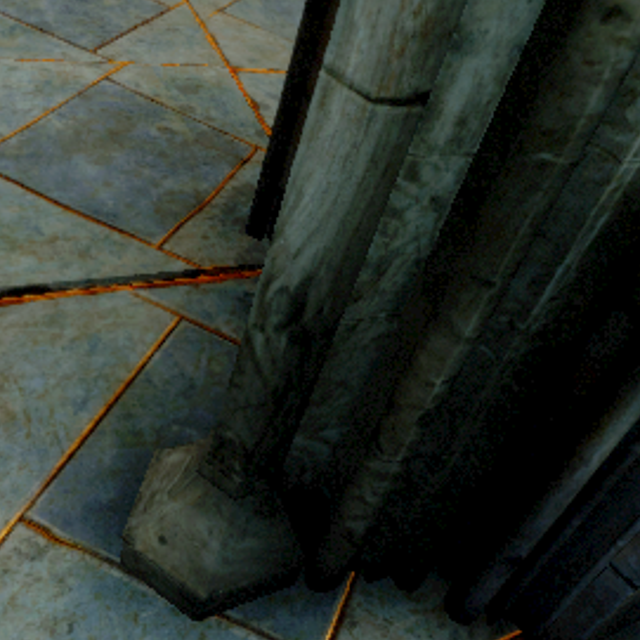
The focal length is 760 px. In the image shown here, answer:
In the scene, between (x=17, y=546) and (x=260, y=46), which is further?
(x=260, y=46)

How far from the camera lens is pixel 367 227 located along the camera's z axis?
3.30 feet

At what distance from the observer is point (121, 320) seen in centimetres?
195

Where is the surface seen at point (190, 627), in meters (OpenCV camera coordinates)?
(-0.23, 0.55, 1.50)

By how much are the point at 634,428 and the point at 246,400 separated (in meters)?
0.62

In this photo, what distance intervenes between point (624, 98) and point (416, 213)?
32 cm

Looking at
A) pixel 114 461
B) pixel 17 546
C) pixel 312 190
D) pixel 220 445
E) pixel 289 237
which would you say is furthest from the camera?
pixel 114 461

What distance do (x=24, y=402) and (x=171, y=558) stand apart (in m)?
0.53

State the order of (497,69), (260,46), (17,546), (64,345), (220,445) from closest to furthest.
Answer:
(497,69) < (220,445) < (17,546) < (64,345) < (260,46)

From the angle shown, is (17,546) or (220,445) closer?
(220,445)

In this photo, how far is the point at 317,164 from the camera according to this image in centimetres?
93

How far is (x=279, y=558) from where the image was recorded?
1494 mm

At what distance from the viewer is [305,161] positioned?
937 millimetres

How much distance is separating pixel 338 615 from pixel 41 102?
1.79m

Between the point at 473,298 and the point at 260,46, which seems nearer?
the point at 473,298

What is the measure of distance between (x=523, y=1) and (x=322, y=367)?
64 cm

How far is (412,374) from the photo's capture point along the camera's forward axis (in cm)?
114

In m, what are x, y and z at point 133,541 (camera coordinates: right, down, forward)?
(-0.33, 0.39, 1.47)

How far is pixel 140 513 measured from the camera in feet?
4.89

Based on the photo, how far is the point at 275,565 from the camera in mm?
1493

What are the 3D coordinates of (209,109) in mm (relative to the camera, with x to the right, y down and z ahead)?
(-383, -756, 2660)

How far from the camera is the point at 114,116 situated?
97.9 inches

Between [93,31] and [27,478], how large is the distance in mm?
1885
